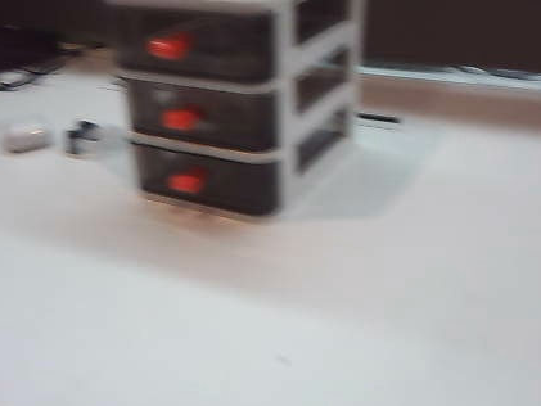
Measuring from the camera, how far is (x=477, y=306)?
0.332 meters

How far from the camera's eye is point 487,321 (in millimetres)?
320

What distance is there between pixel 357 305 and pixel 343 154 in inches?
8.07

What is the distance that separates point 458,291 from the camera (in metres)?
0.346

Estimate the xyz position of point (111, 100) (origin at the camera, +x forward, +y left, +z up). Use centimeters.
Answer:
(68.8, 18.3, 11.7)

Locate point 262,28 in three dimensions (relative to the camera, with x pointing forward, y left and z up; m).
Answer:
(0.360, 0.004, 0.105)

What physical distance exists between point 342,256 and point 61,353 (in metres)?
0.181

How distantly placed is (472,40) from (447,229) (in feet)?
0.990

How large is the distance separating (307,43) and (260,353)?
22.4 cm

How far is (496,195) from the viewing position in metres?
0.440

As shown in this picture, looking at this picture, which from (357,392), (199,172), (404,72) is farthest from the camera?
(404,72)

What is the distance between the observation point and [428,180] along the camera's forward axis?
47.0 centimetres

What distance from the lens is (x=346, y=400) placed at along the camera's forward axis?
0.278 m

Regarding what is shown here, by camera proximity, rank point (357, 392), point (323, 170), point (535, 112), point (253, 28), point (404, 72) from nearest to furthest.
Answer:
point (357, 392) < point (253, 28) < point (323, 170) < point (535, 112) < point (404, 72)

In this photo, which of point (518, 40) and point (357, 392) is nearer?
point (357, 392)

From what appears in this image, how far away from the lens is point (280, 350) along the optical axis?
31.2 cm

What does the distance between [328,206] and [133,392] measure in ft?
0.695

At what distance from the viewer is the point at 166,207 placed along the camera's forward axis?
46.0cm

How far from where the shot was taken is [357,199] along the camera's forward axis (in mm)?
451

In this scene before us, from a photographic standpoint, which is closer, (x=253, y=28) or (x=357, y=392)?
(x=357, y=392)

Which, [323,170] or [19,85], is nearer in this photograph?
[323,170]

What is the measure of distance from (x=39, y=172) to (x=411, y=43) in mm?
413

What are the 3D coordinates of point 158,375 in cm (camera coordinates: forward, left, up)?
(30.2, 5.8, -9.0)
